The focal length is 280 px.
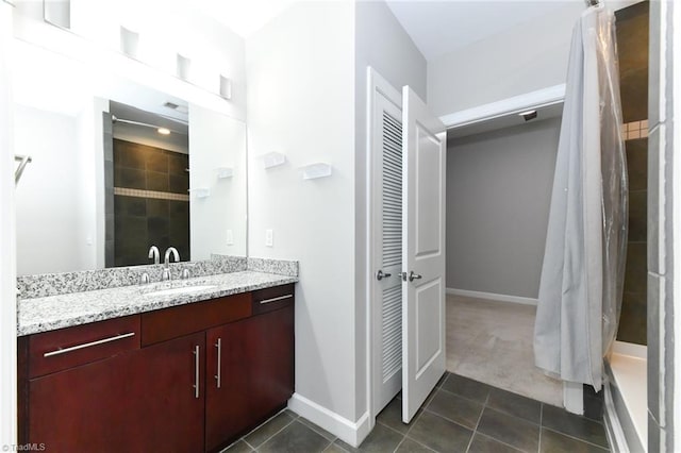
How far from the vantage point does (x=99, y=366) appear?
1.08 metres

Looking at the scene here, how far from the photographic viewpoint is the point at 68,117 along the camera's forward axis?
1.43 metres

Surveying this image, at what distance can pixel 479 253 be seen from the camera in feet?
15.3

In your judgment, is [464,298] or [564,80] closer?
[564,80]

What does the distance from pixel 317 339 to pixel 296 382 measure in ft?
1.22

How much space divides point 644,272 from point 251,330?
244cm

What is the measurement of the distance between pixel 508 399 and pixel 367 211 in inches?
65.8

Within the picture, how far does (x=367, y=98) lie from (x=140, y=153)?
4.74 feet

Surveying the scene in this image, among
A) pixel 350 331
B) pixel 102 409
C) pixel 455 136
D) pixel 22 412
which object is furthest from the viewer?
pixel 455 136

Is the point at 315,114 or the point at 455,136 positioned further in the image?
the point at 455,136

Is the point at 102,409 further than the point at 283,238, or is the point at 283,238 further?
the point at 283,238

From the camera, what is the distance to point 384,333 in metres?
1.84

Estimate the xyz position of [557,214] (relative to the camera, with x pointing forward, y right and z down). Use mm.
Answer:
(1744, 1362, -77)

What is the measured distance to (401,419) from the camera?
1.75 meters

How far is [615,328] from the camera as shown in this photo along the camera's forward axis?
164 centimetres

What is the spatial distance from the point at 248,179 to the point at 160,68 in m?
0.85

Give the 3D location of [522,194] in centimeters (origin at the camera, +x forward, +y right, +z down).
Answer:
(422, 278, -49)

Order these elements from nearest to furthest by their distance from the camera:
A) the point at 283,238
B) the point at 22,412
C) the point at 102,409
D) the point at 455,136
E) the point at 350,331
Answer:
the point at 22,412
the point at 102,409
the point at 350,331
the point at 283,238
the point at 455,136

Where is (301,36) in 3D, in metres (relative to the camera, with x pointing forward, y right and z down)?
(1.80, -0.25, -1.24)

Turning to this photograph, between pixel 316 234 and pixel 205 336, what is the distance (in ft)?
2.63

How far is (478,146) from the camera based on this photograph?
4.56 meters

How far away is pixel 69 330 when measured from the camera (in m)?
1.01

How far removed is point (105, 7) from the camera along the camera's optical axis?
149 centimetres
